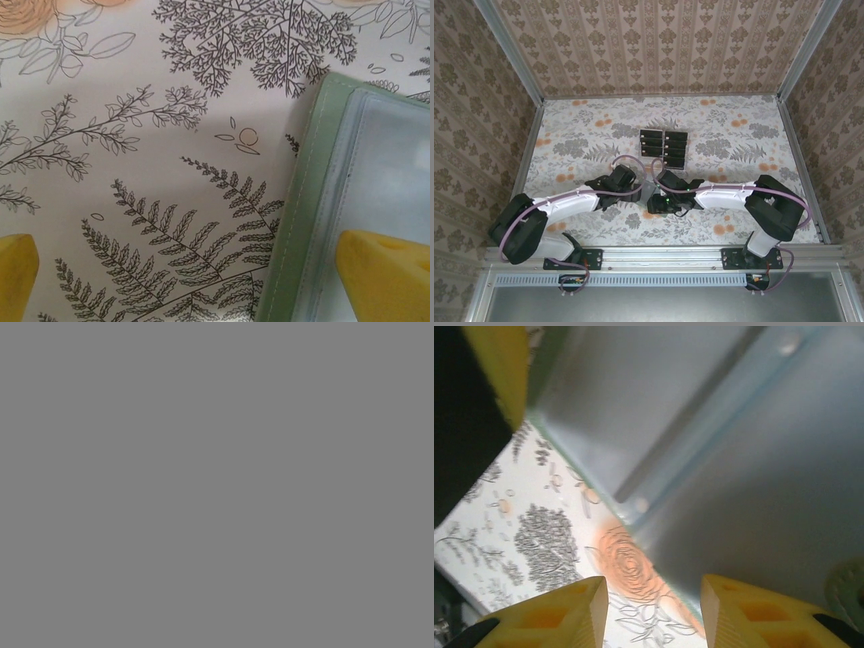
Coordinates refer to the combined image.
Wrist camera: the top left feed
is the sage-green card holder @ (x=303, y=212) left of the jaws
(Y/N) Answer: N
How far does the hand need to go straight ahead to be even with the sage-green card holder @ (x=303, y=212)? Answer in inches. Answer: Estimated 1.0 inches.
